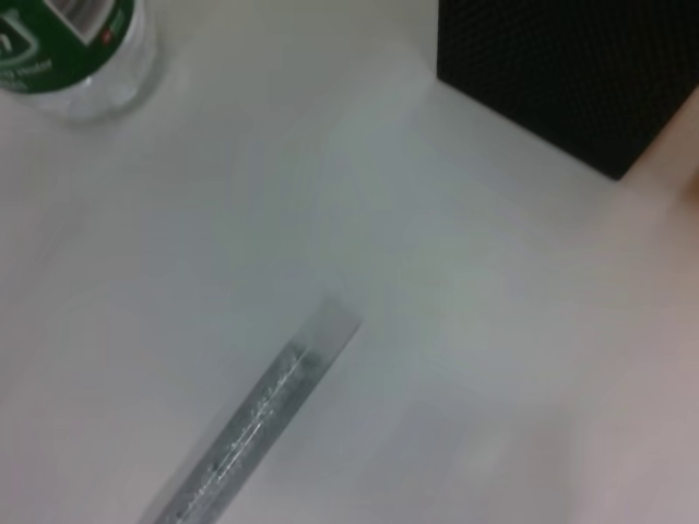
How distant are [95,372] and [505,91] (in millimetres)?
162

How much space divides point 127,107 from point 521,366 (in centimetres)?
16.5

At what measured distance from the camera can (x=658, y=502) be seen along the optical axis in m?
0.198

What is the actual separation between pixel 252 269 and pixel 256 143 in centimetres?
4.5

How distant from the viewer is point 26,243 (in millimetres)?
235

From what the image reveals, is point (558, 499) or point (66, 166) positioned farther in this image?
point (66, 166)

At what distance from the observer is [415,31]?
0.774 ft

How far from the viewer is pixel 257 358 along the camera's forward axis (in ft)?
0.717

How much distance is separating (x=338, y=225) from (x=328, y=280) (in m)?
0.019

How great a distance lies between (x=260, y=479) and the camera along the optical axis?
21.1 centimetres

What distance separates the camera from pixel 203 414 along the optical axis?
0.217m

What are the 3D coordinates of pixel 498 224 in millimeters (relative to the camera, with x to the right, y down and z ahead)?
(47, -13, 220)

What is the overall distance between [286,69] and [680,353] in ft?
0.531

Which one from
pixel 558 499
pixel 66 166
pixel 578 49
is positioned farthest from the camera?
pixel 66 166

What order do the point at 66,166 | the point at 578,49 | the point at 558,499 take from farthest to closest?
the point at 66,166, the point at 558,499, the point at 578,49

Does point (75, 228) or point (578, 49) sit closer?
point (578, 49)

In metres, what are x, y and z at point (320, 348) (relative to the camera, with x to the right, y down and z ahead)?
(-0.012, 0.028, 0.217)

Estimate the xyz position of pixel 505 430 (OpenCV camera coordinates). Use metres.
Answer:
(0.046, 0.052, 0.207)

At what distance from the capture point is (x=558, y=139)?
21.4 centimetres

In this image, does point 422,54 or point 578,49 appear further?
point 422,54

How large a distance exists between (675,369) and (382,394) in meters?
0.090

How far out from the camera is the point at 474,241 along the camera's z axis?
0.219m

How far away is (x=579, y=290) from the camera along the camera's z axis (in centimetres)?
21.3
